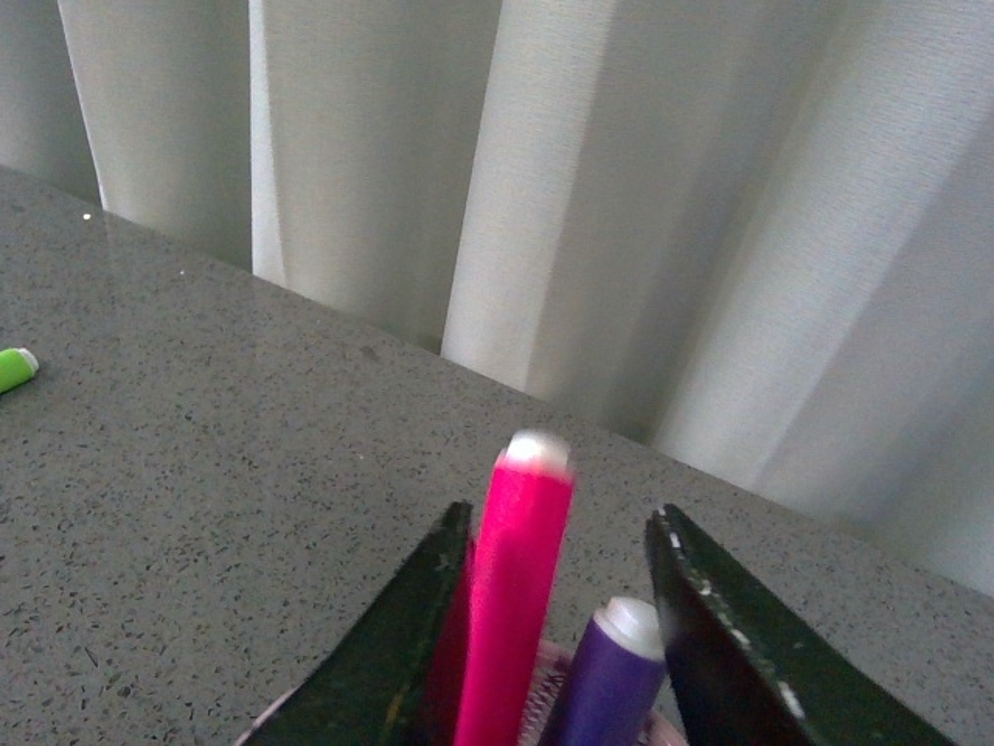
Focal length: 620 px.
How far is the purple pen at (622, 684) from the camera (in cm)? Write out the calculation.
True span ~ 1.4 cm
Endpoints: (572, 664), (655, 697)
Span in pixels = sqrt((655 - 572)**2 + (697 - 664)**2) = 89 px
Distance from the camera = focal length * true span / span in pixels = 620 * 1.4 / 89 = 9.8 cm
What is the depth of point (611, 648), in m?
0.096
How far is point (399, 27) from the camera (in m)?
0.317
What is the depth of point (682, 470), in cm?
33.1
